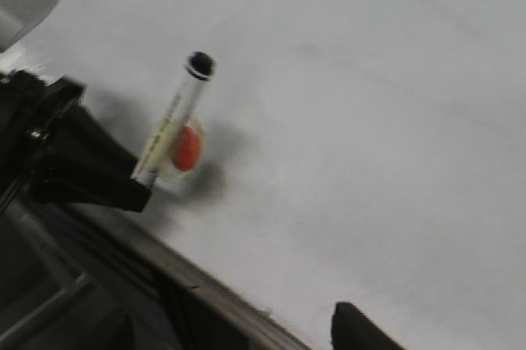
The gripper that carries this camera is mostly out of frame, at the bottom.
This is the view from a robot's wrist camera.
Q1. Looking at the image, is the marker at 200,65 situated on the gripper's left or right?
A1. left

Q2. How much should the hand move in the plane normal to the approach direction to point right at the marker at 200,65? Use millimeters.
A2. left: 16 millimeters; up: 58 millimeters

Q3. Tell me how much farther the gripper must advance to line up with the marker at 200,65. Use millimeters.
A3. 175 millimeters

